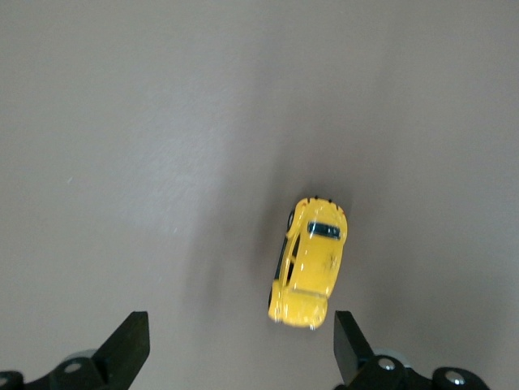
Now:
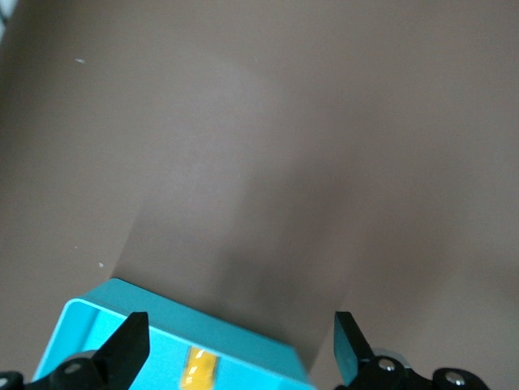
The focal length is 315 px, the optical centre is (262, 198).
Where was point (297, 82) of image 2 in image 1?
[155, 207]
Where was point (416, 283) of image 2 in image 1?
out of view
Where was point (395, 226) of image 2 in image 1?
out of view
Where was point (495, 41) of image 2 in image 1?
[492, 67]
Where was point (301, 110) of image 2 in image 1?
[172, 252]
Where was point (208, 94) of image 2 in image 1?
[6, 258]
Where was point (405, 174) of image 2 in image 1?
[375, 317]
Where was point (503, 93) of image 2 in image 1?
out of view
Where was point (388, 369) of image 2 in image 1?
on the gripper
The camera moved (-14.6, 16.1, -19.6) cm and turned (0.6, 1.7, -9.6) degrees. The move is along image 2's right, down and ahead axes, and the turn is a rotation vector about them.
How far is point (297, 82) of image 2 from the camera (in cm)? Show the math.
Match in image 1: (155, 207)
Lens distortion: small
Without the rotation = (155, 207) rotated by (-0.6, -1.7, 9.6) degrees = (144, 191)
Parallax in x = 144 - 297 = -153 px
Pixels from centre = 144 - 262 = -118 px
Depth = (focal length · move right - pixels from centre · move ahead) / parallax = (315 · (-14.6) - (-118) · (-19.6)) / (-153) = (-4599 - 2312.8) / (-153) = -6911.8 / (-153) = 45.2 cm
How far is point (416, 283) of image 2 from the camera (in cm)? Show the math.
Match in image 1: out of view, so can't triangulate
Depth ≈ 49.5 cm
